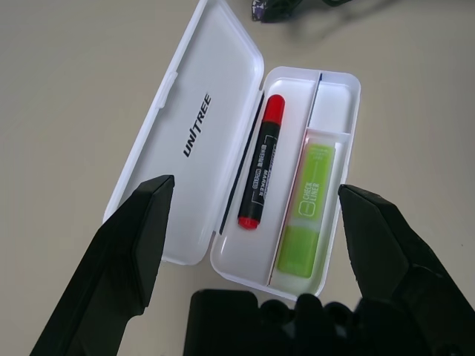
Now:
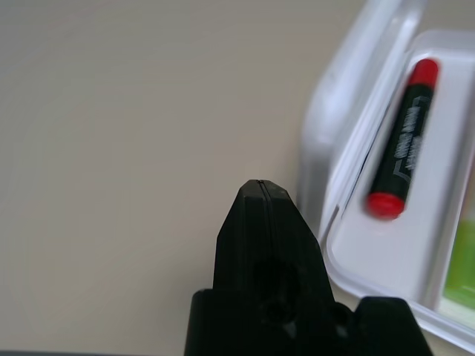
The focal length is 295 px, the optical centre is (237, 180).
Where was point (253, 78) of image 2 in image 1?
hidden
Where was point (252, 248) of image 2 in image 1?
on the gripper
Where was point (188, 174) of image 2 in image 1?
hidden
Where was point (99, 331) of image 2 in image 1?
hidden
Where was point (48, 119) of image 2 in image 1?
out of view
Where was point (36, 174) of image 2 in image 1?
out of view
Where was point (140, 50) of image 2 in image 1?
[63, 83]
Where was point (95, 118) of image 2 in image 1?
[34, 154]
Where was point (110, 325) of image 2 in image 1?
hidden
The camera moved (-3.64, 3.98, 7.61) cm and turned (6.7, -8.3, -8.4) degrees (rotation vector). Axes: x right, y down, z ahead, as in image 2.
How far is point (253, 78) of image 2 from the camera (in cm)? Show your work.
In image 1: hidden, so can't triangulate
Depth ≈ 24.2 cm
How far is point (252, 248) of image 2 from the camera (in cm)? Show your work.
In image 1: it moves with the camera, so can't triangulate
Depth ≈ 7.2 cm
